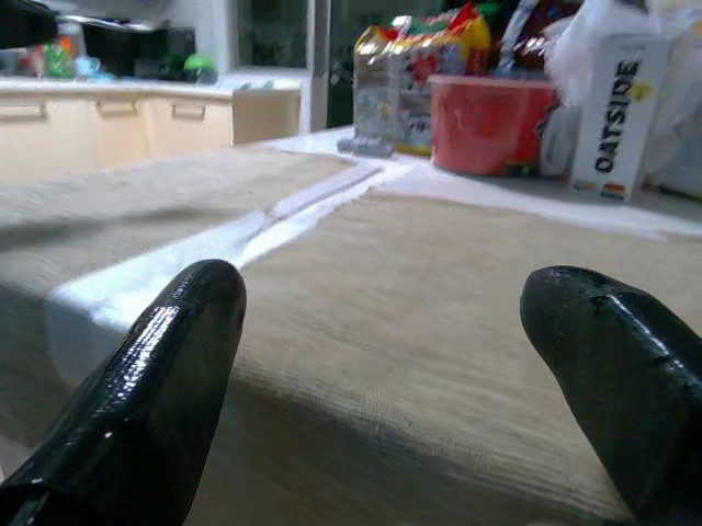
[INFO] which farther pixel column 230, row 238 or pixel column 476, row 93: pixel column 476, row 93
[INFO] pixel column 45, row 411 z distance from camera (centimetres): 19
[INFO] pixel column 572, row 258 depth (centimetres): 23
[INFO] dist pixel column 273, row 182 to pixel column 652, row 172 (centimetres): 32
[INFO] depth reading for pixel column 273, row 182 (centimetres): 34
[INFO] lens-to-pixel column 498, row 153 distance (centimetres): 40
[INFO] distance camera to pixel column 652, row 172 (centimetres): 37
